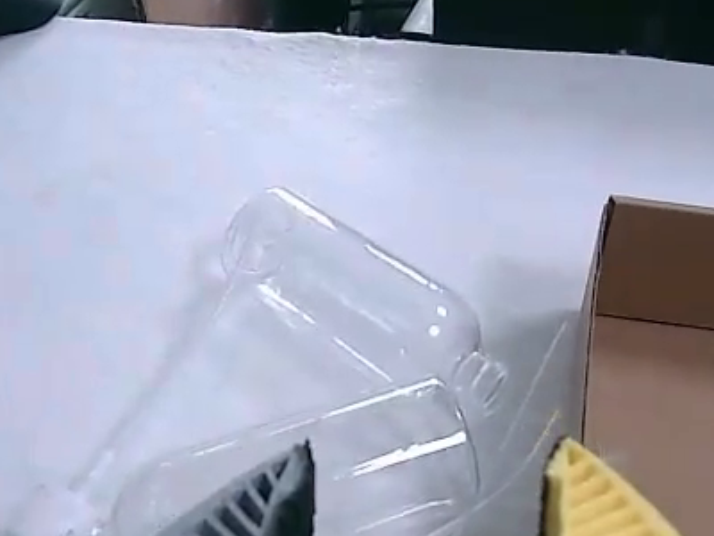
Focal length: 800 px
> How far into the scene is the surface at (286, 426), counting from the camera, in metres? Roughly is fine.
0.26 m.
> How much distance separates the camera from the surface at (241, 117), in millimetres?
393 mm.
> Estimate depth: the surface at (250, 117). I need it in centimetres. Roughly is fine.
39 cm.
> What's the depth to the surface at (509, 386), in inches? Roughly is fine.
11 in.
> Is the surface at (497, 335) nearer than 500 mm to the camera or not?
Yep.
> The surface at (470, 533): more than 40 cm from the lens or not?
Nope.
